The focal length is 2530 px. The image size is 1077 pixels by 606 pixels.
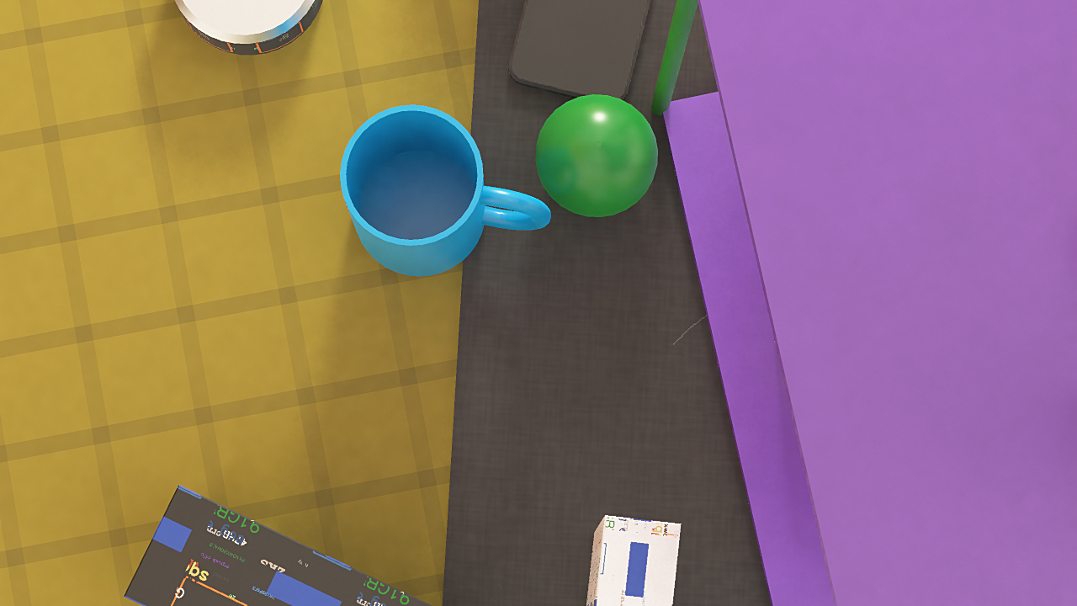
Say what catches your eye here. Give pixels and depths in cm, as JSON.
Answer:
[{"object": "ball", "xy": [596, 156], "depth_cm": 134.4}]

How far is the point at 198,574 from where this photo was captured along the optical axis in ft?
4.198

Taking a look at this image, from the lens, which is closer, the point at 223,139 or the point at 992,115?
the point at 992,115

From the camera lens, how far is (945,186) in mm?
1128

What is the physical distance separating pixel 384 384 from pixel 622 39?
0.764 feet

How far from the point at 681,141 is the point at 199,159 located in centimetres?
26.9

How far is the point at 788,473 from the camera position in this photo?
54.29 inches

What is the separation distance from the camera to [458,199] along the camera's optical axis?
1.403m

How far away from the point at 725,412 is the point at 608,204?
5.29 inches

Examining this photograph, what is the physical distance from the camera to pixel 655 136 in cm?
137.4

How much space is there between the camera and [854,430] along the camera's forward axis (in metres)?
1.112

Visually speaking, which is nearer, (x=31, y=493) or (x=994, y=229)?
(x=994, y=229)

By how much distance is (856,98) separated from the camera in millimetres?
1133

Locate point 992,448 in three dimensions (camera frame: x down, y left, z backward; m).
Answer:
(0.064, -0.199, -1.112)

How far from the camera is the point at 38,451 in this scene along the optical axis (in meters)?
1.389

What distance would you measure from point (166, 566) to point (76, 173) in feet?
0.829

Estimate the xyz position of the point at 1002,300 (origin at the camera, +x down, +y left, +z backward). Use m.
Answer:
(-0.001, -0.205, -1.121)
